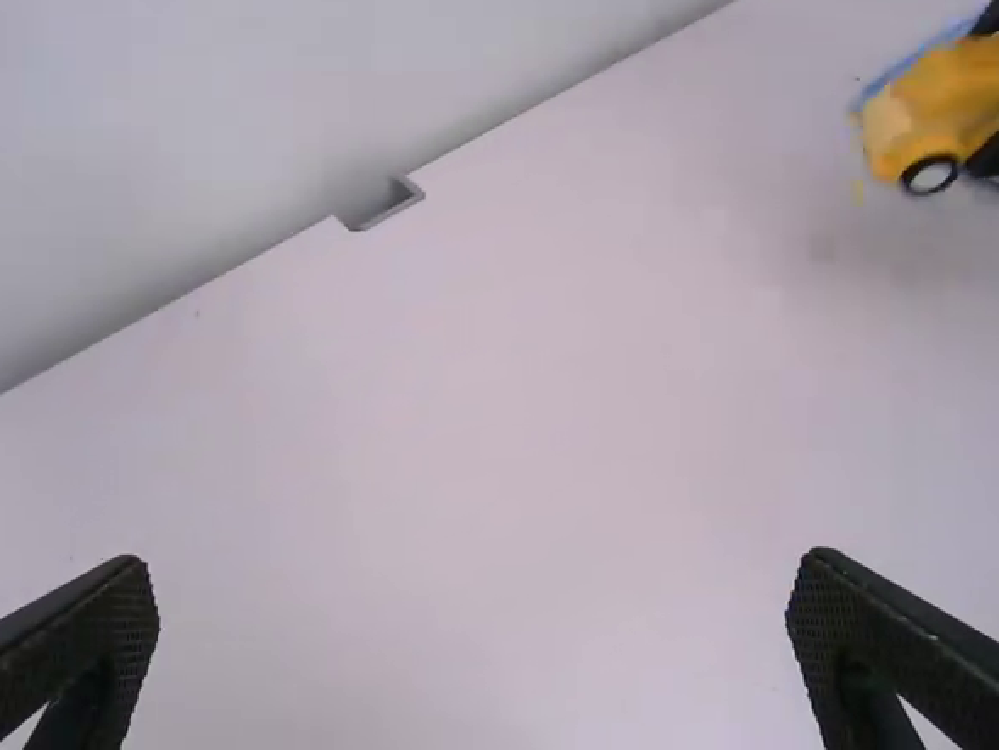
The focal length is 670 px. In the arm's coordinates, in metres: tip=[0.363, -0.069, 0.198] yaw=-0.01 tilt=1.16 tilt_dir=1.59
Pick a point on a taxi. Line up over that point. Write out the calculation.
Taxi: pixel (930, 119)
Where the gripper would land: below the picture
Gap right in the picture ≈ 0.223 m
Gap up in the picture ≈ 0.265 m
Picture right, in the arm's axes = (cos(yaw), sin(yaw)) = (cos(-0.01), sin(-0.01)) = (1.000, -0.010)
Picture up, in the arm's axes = (-sin(yaw), cos(yaw)) = (0.010, 1.000)
Move = gap right × picture right + gap up × picture up = 0.223 × (1.000, -0.010) + 0.265 × (0.010, 1.000) = (0.226, 0.263) m
Goal = tip + move = (0.363, -0.069) + (0.226, 0.263) = (0.589, 0.194) m
Length of the move = √(0.226² + 0.263²) = 0.347 m
Lined up to begin with (within 0.02 m)? 0.347 ≥ 0.02, so no
